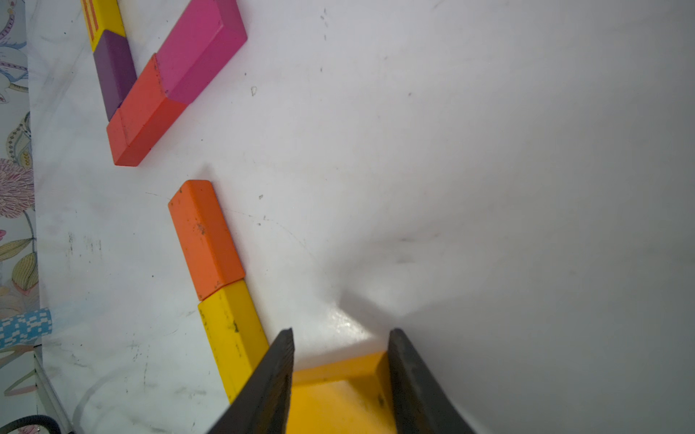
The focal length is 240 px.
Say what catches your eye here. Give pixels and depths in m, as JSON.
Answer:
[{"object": "amber block", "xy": [338, 398], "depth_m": 0.093}]

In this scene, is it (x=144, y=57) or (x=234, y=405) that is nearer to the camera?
(x=234, y=405)

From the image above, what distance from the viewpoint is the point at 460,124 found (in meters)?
0.080

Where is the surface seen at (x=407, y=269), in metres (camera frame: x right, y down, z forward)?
(0.026, 0.022, 0.092)

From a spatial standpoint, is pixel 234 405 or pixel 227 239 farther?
pixel 227 239

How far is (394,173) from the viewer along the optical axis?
0.092 meters

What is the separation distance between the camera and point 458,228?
0.083 metres

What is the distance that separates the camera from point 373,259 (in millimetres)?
99

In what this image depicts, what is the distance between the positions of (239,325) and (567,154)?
14.5 centimetres

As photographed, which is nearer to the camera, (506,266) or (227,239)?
(506,266)

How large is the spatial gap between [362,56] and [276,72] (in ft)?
0.149

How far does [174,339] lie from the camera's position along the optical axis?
18.4cm

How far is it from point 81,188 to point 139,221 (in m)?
0.141

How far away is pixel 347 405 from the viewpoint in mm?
91

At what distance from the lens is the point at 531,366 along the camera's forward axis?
0.247ft

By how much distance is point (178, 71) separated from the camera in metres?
0.132

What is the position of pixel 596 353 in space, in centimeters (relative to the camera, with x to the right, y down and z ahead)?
(7.2, 3.8, 6.8)

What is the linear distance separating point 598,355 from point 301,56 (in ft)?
0.463
